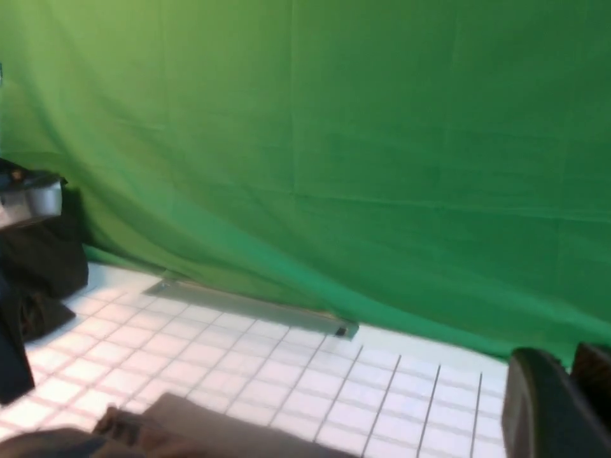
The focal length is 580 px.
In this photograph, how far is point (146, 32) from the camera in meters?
0.691

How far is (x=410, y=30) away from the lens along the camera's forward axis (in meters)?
0.585

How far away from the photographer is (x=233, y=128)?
2.310 ft

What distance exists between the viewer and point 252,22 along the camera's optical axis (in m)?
0.639

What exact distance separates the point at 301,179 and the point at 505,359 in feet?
1.112

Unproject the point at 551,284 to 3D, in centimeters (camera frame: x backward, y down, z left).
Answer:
(-64.8, 6.4, -28.4)

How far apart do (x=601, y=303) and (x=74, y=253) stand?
65.1 cm

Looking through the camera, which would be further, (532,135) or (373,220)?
(373,220)

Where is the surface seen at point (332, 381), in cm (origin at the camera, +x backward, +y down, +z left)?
(-65.1, 17.3, -3.1)

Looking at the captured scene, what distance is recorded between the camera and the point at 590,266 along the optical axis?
2.051 feet

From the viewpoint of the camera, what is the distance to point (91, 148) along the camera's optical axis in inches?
30.91

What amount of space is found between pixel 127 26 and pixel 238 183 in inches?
8.60

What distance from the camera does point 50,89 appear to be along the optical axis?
2.539 feet

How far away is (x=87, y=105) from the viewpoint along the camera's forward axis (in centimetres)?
76.9

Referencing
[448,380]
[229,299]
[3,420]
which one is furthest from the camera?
[229,299]

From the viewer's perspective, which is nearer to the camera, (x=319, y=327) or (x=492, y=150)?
(x=492, y=150)

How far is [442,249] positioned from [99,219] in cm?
47.6
